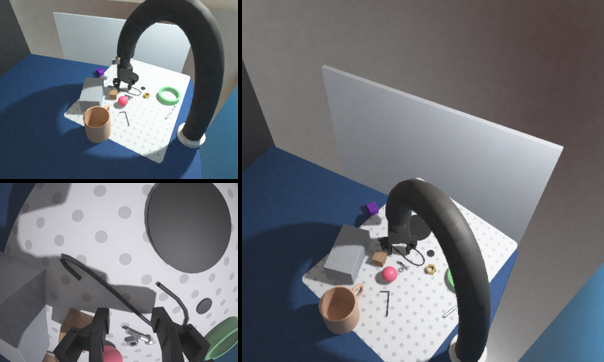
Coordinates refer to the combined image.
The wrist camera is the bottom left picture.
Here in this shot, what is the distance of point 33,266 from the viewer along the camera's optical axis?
99 mm

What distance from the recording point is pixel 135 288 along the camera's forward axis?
109 mm

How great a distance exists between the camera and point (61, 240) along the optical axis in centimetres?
9.4

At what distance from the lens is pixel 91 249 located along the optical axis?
0.317 ft

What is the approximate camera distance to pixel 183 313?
0.121m

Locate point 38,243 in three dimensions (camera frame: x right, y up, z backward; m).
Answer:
(-0.075, 0.027, -0.095)

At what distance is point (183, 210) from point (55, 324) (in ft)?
0.611

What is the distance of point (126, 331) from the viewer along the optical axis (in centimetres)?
12.2

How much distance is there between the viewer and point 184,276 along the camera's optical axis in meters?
0.104

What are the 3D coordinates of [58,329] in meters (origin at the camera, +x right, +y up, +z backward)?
(-0.081, -0.075, -0.135)

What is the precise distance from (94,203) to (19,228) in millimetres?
82

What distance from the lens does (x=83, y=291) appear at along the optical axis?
0.112 metres

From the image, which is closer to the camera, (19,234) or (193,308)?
(19,234)

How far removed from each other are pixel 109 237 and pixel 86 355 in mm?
177

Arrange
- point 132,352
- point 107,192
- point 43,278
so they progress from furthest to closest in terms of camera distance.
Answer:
point 132,352, point 43,278, point 107,192

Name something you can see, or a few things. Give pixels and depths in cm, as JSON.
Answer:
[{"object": "ball", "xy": [112, 354], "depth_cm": 11.7}, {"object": "coaster", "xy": [189, 225], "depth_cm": 8.3}, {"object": "coin", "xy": [204, 306], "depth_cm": 11.5}, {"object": "box", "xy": [22, 310], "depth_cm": 7.4}, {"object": "nut", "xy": [132, 340], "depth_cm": 12.9}, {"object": "bolt", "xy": [147, 340], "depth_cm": 12.6}]

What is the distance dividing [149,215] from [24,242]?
11.9cm

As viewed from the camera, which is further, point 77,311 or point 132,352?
point 132,352
